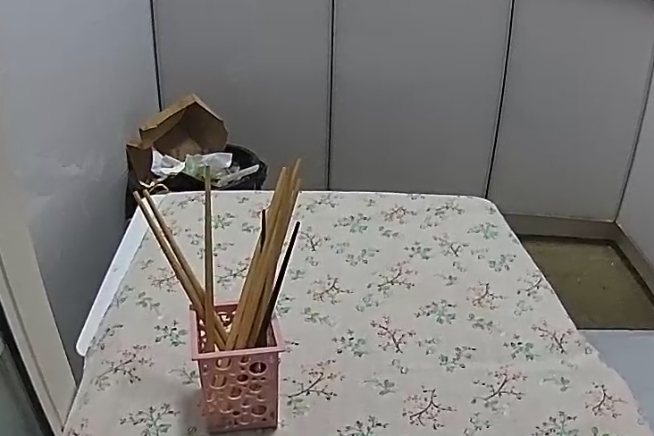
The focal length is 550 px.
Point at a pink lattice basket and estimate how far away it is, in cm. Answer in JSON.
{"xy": [238, 381], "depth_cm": 47.7}
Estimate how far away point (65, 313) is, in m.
0.812
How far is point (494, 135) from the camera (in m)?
1.214
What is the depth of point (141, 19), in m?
1.041
